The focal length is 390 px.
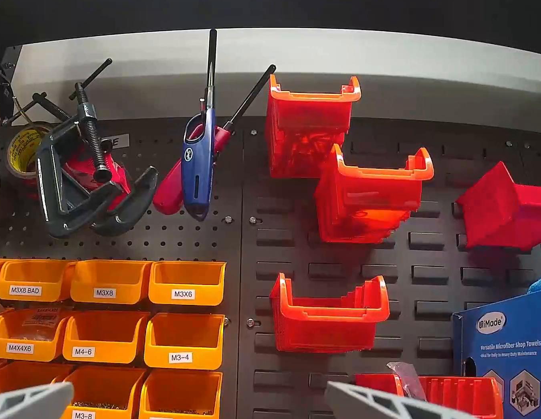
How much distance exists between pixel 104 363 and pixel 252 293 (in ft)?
0.730

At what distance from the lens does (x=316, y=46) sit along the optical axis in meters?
0.883

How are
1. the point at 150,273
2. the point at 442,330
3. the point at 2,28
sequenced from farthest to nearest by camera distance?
1. the point at 2,28
2. the point at 442,330
3. the point at 150,273

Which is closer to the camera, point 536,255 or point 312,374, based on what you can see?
point 312,374

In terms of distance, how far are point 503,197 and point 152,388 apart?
19.34 inches

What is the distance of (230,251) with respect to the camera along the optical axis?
55.9 centimetres

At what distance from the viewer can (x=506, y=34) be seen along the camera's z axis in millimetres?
717

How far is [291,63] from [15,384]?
0.781 meters

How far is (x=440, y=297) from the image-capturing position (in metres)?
0.555

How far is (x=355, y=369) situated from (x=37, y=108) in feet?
2.564

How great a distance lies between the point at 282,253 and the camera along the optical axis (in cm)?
56.4

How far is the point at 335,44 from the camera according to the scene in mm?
888

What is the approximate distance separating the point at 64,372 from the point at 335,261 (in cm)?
39.5

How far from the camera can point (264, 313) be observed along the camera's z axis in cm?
52.5

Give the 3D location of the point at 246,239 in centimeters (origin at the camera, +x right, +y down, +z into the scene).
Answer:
(-3.1, 4.1, 56.9)

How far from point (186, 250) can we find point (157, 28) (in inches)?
16.31

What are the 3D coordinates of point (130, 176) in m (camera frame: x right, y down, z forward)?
(-0.214, -0.058, 0.597)

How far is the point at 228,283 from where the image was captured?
0.539 m

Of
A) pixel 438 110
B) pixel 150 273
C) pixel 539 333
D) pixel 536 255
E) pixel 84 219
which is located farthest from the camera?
pixel 438 110

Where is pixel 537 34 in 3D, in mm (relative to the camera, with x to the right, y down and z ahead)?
(490, -327, 708)

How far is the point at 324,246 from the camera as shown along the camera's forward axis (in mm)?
573

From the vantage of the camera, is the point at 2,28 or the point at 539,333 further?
the point at 2,28

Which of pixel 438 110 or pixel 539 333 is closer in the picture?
pixel 539 333
